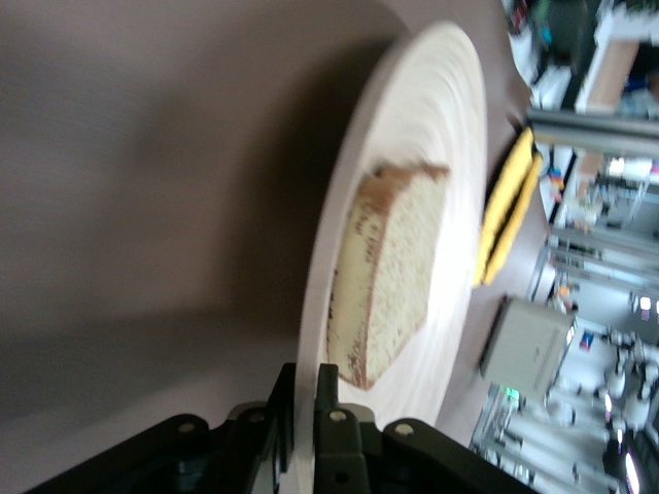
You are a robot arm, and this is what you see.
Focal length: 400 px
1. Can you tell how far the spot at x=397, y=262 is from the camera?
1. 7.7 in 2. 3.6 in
1.
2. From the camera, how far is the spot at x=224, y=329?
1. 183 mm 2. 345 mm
1.
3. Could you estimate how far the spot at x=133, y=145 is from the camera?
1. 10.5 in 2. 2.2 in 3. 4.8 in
3.
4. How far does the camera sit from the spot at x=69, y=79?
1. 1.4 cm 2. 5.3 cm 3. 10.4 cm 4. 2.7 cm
3.
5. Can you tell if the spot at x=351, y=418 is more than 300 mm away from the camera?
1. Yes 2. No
2.
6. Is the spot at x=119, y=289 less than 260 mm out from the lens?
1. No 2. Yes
2.
